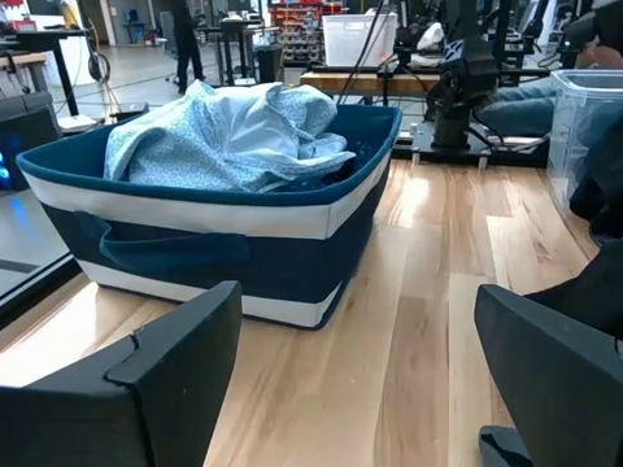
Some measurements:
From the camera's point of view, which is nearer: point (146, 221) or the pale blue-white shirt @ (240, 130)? point (146, 221)
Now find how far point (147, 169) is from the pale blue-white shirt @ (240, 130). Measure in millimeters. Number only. 89
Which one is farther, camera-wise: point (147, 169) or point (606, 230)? point (606, 230)
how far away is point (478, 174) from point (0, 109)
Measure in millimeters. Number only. 3592
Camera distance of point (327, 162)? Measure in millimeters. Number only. 375
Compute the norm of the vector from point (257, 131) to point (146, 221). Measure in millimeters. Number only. 129
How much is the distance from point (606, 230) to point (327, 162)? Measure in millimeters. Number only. 343
